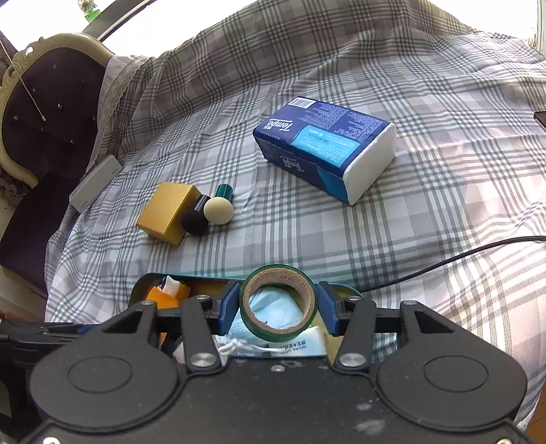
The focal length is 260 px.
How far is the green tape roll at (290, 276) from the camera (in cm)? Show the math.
Actual span ≈ 4.1 cm
Edges: (278, 264), (278, 342)
Apparent span = 342 − 264 = 78 px
Depth = focal length × actual span / apparent span = 260 × 4.1 / 78 = 13.7 cm
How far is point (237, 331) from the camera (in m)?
0.222
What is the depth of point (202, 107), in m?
0.591
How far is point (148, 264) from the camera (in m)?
0.355
